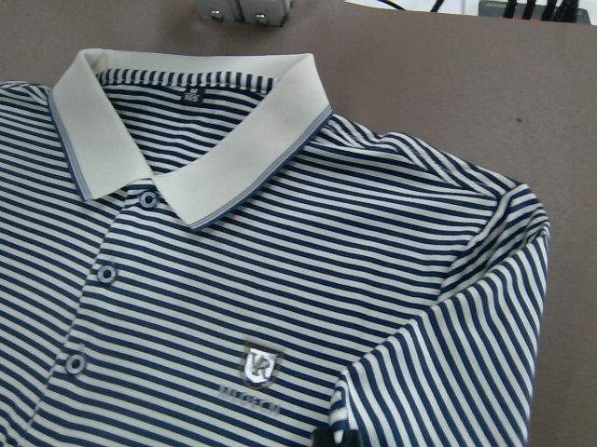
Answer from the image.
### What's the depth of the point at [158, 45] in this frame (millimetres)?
roughly 310 mm

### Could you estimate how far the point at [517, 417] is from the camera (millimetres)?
roughly 176 mm

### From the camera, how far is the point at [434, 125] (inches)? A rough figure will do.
roughly 10 in

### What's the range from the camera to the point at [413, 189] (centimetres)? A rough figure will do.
roughly 25 cm

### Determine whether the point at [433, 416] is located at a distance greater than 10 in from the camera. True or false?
false

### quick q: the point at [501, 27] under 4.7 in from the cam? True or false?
false

